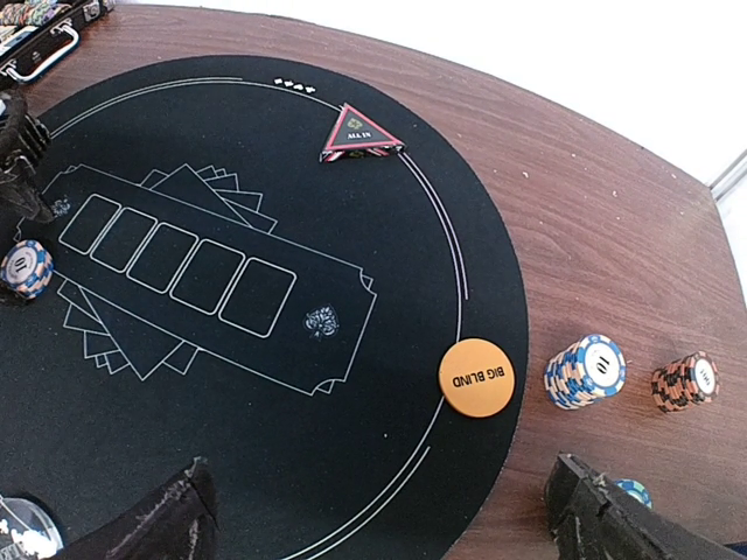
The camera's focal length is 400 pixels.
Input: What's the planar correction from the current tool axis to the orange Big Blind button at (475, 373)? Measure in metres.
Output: 0.055 m to the right, 0.057 m down
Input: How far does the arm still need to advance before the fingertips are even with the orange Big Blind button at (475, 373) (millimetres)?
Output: 122 mm
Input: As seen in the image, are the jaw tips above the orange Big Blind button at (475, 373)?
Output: no
